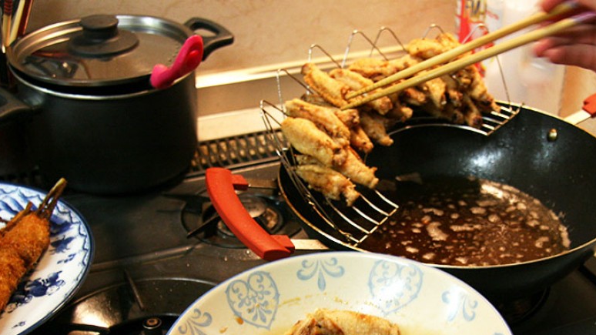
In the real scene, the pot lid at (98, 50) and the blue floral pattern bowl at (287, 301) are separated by 34.2 cm, point to point.
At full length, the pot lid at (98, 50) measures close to 17.6 cm.
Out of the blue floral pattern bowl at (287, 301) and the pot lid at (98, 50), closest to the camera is the blue floral pattern bowl.
